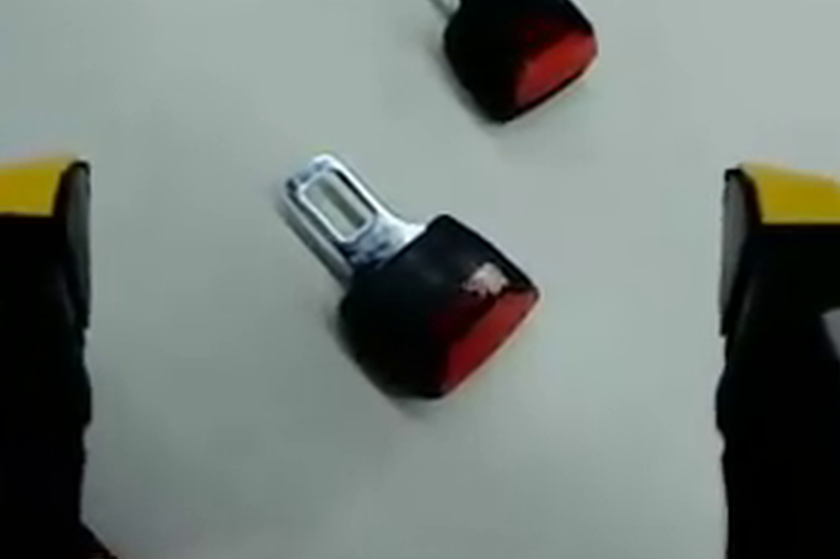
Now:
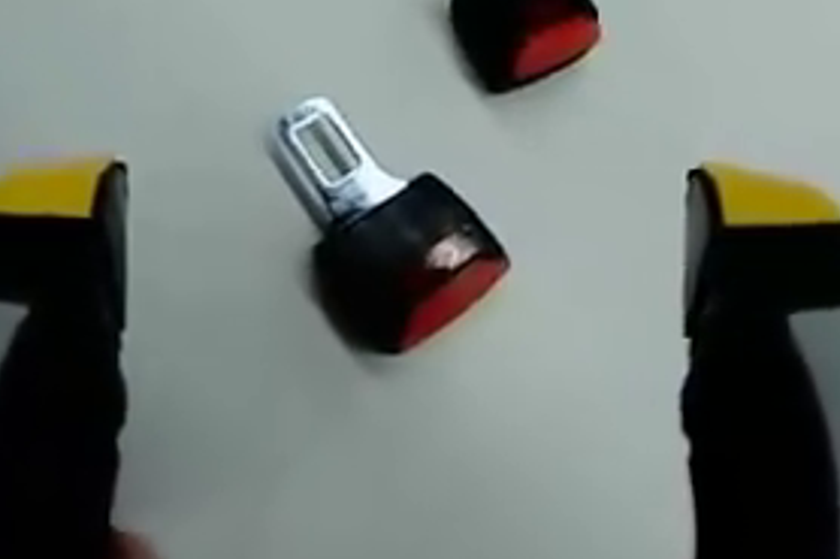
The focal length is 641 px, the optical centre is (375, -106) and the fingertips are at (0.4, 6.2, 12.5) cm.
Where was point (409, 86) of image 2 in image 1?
[411, 127]
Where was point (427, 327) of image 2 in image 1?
[463, 368]
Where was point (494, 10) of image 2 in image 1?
[487, 39]
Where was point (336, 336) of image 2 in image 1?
[374, 386]
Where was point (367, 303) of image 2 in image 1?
[399, 350]
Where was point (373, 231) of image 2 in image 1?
[396, 278]
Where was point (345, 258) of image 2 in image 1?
[372, 309]
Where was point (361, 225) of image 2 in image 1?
[383, 274]
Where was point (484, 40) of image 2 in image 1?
[481, 71]
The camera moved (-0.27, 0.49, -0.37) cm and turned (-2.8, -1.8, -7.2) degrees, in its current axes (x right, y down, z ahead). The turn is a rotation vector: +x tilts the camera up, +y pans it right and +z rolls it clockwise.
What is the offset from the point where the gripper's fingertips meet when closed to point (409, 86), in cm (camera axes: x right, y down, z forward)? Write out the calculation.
Match in image 1: (411, 127)
Lens distortion: too large to triangulate
Depth by eye ≈ 23.5 cm
Right of the camera ≈ 1.3 cm
Down from the camera ≈ 7.2 cm
From the fingertips = (right, down, depth) - fingertips = (1.3, 7.2, 23.5) - (0.4, 6.2, 12.5) = (0.9, 1.0, 11.0) cm
Is that point where the fingertips would close? no
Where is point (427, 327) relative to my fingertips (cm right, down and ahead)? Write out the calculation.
Match in image 1: (463, 368)
Lens distortion: too large to triangulate
Depth by eye ≈ 16.4 cm
Right of the camera ≈ 1.6 cm
Down from the camera ≈ 13.3 cm
From the fingertips = (right, down, depth) - fingertips = (1.6, 13.3, 16.4) - (0.4, 6.2, 12.5) = (1.2, 7.1, 3.9) cm
Is that point where the fingertips would close? no
